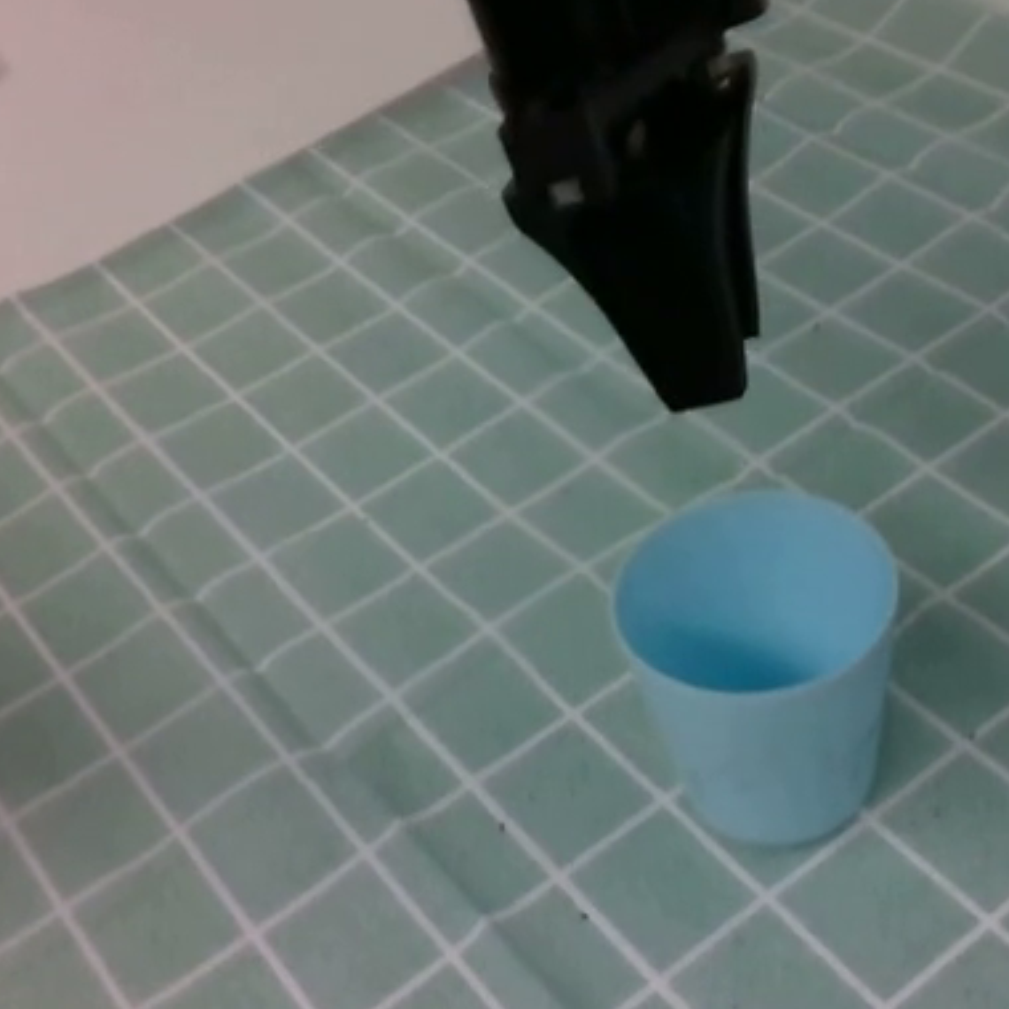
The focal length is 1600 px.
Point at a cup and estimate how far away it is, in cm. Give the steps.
Position in the image: (755, 601)
Opposite edges: (755, 492), (755, 843)
Size in the image = 843 - 492 = 351 px
True size: about 10.2 cm
Distance = focal length * true size / size in the image = 1600 * 10.2 / 351 = 46.5 cm
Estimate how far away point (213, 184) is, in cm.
79.2
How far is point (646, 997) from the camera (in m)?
0.445
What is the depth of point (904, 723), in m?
0.501
